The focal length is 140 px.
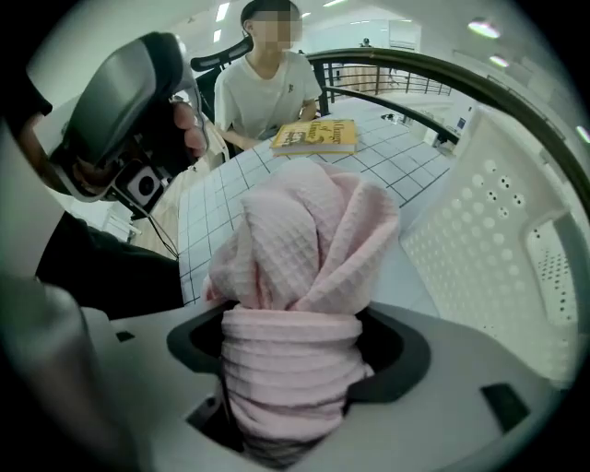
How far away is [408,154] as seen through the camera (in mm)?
289

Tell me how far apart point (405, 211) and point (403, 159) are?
0.582 ft

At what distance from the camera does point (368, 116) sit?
1.320ft

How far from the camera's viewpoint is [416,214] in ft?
0.72

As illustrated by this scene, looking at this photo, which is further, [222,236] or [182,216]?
[182,216]

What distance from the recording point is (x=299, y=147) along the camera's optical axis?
34.3 cm

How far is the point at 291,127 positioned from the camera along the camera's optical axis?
390 millimetres

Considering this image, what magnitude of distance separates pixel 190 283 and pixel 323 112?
118.5 centimetres

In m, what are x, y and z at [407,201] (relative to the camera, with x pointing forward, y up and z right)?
(0.236, 0.065, 0.227)

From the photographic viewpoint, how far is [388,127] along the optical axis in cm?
35.3

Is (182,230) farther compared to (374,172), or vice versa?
(182,230)

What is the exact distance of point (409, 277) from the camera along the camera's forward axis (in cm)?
18.7

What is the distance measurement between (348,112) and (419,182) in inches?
17.16

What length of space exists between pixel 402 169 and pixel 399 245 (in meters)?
0.20

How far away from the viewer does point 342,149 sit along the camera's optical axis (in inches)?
12.72

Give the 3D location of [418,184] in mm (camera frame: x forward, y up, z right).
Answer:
(247, 110, 277)

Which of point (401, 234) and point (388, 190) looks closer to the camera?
point (401, 234)
